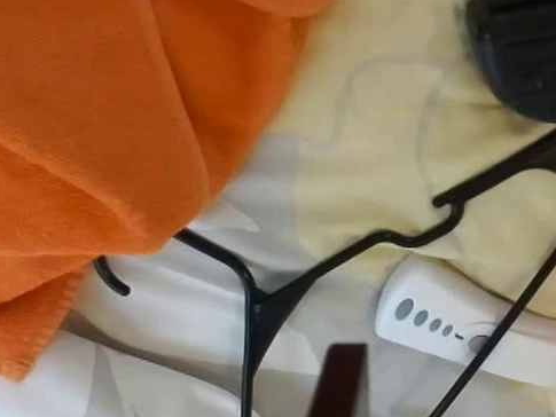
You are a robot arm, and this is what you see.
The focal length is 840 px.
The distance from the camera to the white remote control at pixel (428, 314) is 20 inches.
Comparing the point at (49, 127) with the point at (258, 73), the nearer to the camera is the point at (49, 127).
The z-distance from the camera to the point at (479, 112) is 17 inches.
